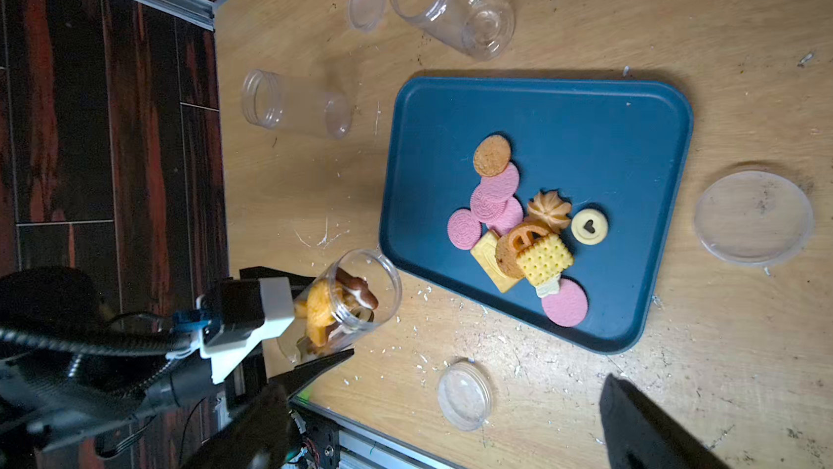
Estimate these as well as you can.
Between the jar and the blue tray, the one that lies farther from the camera is the blue tray.
The true width of the blue tray is 30.7 cm.
The distance between the camera and the cookies comes out to 31.6 cm.
